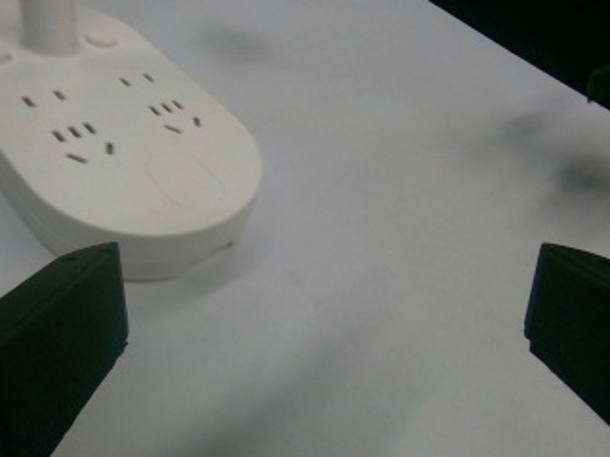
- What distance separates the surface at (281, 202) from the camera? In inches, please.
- Roughly 8.7in.
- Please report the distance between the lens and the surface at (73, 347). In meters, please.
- It's 0.069m away.
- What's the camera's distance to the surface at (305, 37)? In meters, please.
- The depth is 0.364m.
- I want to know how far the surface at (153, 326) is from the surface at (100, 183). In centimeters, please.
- Around 5.7cm.
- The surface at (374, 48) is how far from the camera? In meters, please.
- Looks like 0.396m.
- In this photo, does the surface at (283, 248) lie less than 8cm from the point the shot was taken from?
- No
